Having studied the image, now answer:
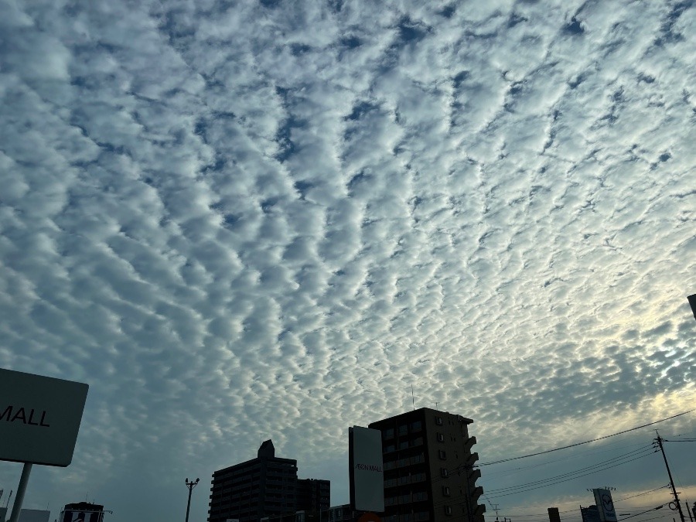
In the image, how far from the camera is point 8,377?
592 cm

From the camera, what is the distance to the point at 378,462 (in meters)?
10.9

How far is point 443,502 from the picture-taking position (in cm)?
7719

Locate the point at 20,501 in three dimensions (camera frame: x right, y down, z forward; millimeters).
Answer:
(-3701, 2718, 5828)

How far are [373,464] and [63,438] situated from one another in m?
6.37

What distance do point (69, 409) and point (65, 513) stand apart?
154ft

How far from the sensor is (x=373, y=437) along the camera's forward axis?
36.6 feet

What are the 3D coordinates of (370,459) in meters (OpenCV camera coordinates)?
(0.47, 4.13, 10.72)

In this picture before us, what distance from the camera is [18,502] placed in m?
5.79

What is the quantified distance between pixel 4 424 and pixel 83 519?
43.7 m

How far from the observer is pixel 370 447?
1084 cm

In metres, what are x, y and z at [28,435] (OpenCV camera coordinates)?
(-3.71, 2.02, 5.98)

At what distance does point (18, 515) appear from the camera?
19.7 feet

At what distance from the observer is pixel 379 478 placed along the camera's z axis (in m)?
10.7

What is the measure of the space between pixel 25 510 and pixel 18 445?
74.3m

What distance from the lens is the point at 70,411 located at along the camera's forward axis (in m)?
6.32
